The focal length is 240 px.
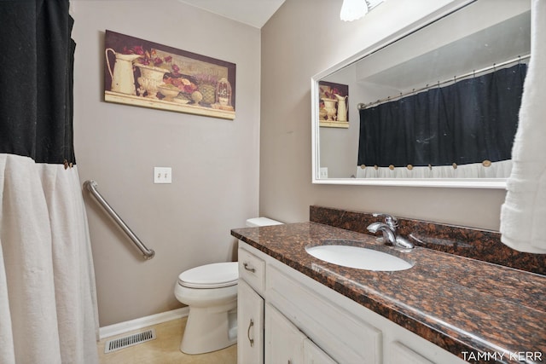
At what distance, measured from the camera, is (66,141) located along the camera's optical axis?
108cm

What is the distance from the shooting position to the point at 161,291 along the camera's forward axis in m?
1.75

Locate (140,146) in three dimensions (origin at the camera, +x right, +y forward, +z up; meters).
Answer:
(-0.94, 1.69, 0.25)

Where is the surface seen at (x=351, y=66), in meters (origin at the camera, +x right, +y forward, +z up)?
(0.41, 1.24, 0.60)

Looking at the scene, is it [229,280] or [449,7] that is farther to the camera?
[229,280]

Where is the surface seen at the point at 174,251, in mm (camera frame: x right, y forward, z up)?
(-743, 1794, -521)

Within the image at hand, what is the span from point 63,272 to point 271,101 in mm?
1676

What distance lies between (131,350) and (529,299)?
1.88 meters

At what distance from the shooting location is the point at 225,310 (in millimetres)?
1510

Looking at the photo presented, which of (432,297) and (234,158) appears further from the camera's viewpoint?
(234,158)

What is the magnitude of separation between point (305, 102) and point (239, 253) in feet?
3.46

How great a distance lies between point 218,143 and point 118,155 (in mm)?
712

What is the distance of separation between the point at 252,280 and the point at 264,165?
1172 millimetres

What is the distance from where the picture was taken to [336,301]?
62 centimetres

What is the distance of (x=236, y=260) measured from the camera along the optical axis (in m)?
2.03

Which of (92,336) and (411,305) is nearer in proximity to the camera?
(411,305)

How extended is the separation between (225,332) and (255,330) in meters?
0.67

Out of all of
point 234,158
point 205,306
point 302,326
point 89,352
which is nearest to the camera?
point 302,326

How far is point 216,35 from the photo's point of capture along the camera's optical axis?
6.43ft

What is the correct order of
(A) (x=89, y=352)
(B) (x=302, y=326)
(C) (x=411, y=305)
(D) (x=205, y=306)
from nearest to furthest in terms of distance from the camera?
(C) (x=411, y=305) → (B) (x=302, y=326) → (A) (x=89, y=352) → (D) (x=205, y=306)

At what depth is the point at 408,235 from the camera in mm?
953

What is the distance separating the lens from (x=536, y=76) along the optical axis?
403 mm

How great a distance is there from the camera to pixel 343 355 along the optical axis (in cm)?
60
